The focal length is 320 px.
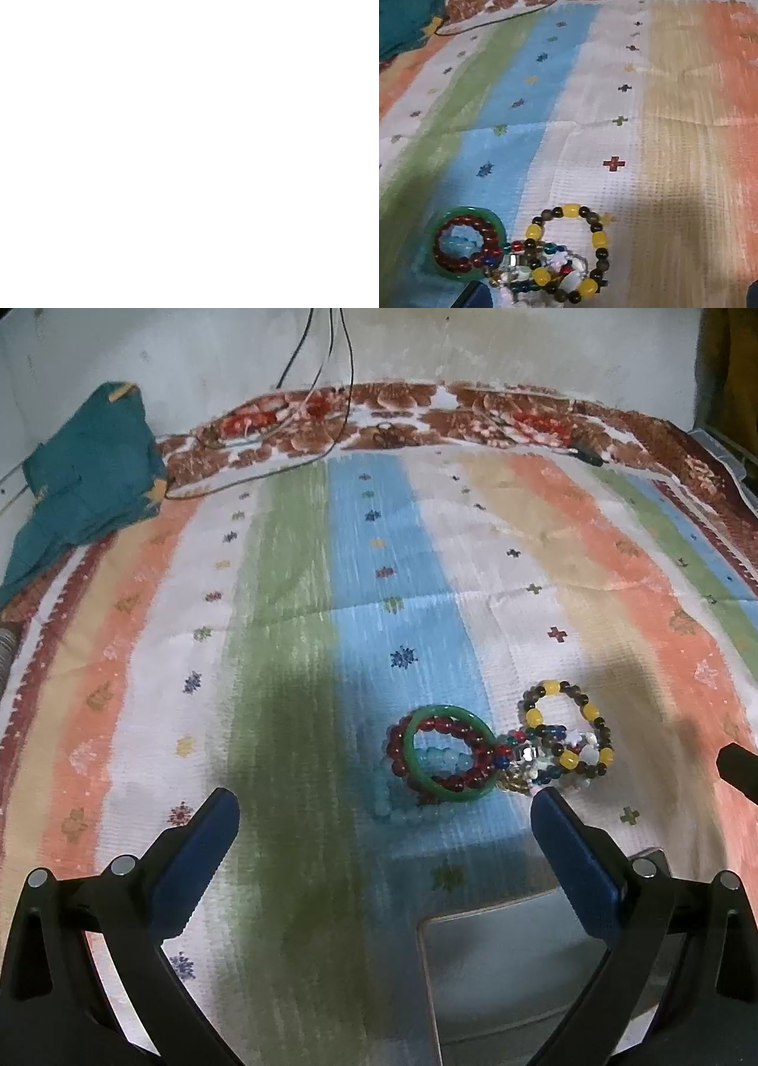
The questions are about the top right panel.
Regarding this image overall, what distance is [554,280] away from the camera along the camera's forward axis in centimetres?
22.8

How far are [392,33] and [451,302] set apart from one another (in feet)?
2.622

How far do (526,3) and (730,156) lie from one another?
2.073 ft

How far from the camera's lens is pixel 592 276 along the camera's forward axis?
0.730ft

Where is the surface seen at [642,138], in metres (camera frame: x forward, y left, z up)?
(0.310, -0.072, 0.016)

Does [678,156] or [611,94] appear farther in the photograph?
[611,94]

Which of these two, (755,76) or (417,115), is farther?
(417,115)

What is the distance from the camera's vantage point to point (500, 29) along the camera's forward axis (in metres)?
0.628

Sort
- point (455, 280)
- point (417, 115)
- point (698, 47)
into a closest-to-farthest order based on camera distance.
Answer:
point (455, 280)
point (698, 47)
point (417, 115)

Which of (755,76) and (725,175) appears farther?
(755,76)

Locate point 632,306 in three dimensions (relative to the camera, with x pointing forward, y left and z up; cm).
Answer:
(20.1, -4.3, -10.6)

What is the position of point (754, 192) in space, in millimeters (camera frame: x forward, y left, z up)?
(242, -159, -30)

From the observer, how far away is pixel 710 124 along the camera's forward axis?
304mm

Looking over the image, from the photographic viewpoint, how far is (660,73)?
1.282 feet

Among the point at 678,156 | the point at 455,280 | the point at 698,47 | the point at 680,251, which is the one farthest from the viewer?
the point at 698,47

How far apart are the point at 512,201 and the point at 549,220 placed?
0.048m

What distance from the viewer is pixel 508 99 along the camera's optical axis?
42.7cm

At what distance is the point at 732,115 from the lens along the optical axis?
30.8 centimetres

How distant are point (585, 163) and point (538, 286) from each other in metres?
0.124

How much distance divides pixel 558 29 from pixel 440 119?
0.866 ft

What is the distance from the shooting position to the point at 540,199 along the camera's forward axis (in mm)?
290

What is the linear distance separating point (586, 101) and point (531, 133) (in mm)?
75

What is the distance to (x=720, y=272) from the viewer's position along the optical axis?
203 millimetres
